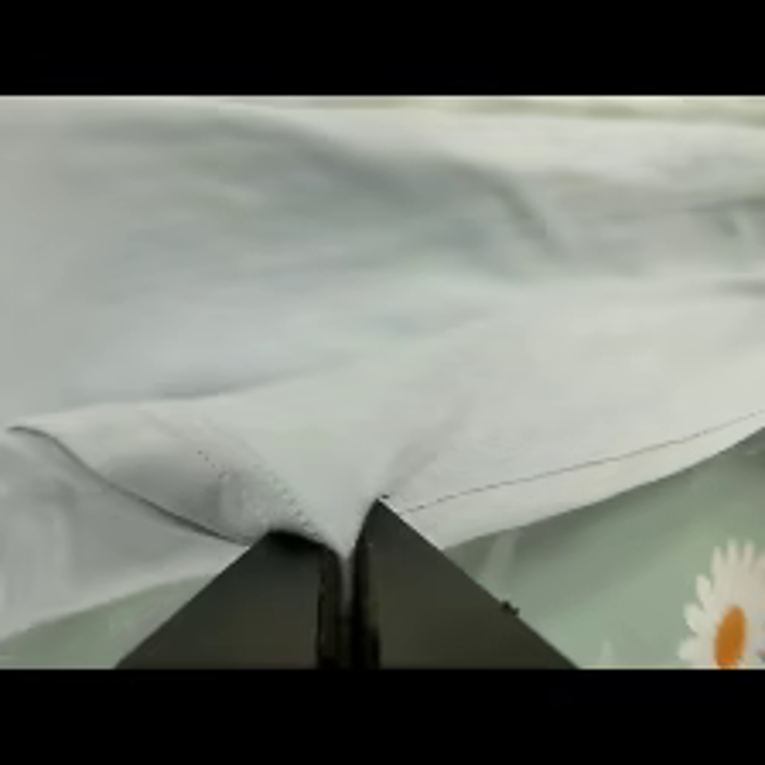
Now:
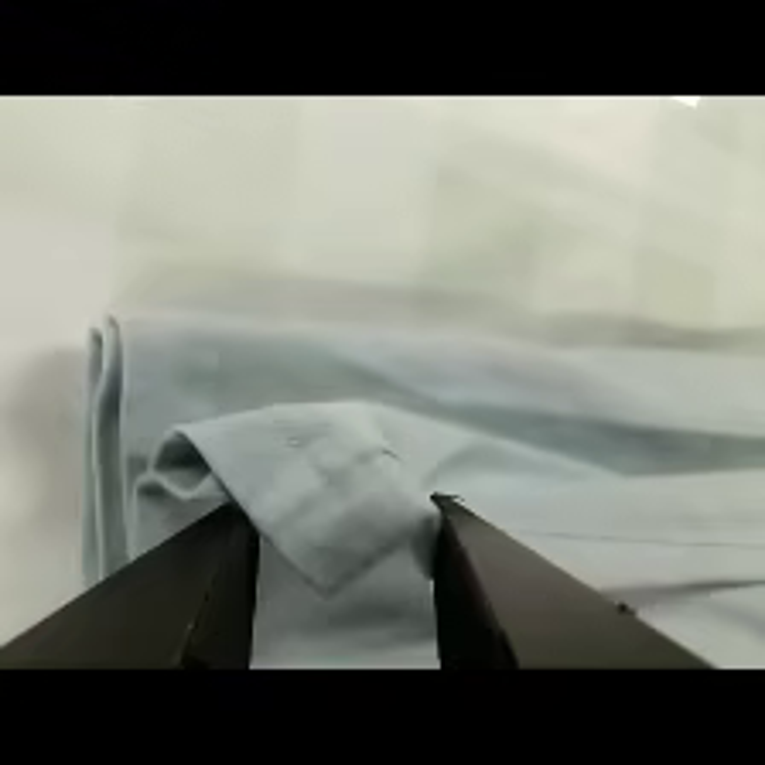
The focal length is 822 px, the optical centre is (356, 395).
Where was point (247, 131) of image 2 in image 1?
out of view
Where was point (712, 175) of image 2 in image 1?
out of view
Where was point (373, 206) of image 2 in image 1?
out of view
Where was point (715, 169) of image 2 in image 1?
out of view
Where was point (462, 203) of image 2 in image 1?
out of view
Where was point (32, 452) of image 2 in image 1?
out of view
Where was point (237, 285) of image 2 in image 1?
out of view
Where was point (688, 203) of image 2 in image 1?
out of view
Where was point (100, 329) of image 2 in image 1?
out of view
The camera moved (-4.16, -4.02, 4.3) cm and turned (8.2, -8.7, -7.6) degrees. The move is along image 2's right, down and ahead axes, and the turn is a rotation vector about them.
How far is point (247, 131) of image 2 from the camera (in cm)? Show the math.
In image 1: out of view, so can't triangulate
Estimated depth ~ 19.4 cm
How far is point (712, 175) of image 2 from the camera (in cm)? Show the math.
In image 1: out of view, so can't triangulate
Estimated depth ~ 27.3 cm
